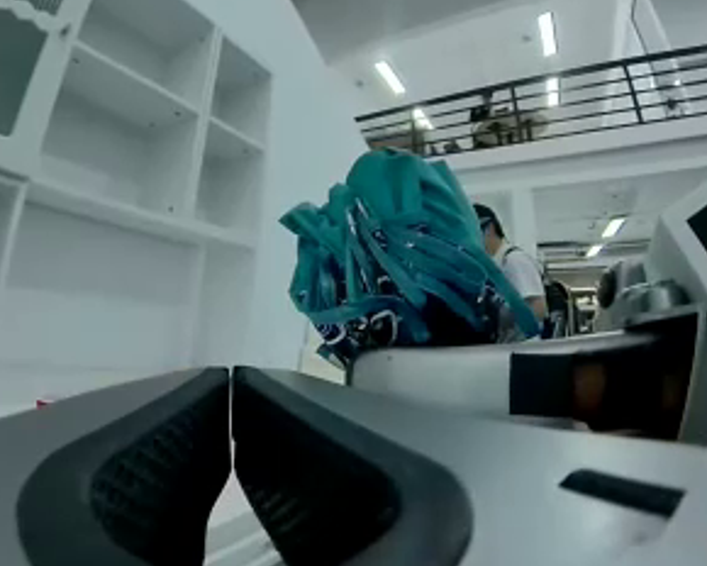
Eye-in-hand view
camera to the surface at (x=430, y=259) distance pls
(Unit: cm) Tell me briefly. Looks like 16.4 cm.
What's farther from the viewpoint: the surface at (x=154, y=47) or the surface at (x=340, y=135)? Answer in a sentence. The surface at (x=340, y=135), it's more distant.
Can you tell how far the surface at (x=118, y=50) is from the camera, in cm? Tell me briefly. Depth: 82.3 cm.
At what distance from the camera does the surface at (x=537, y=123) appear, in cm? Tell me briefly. Approximately 415.8 cm.
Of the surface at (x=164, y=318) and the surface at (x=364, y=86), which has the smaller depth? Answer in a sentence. The surface at (x=164, y=318) is the nearer one.
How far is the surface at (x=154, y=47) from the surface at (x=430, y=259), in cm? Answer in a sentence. It comes to 128.7 cm.
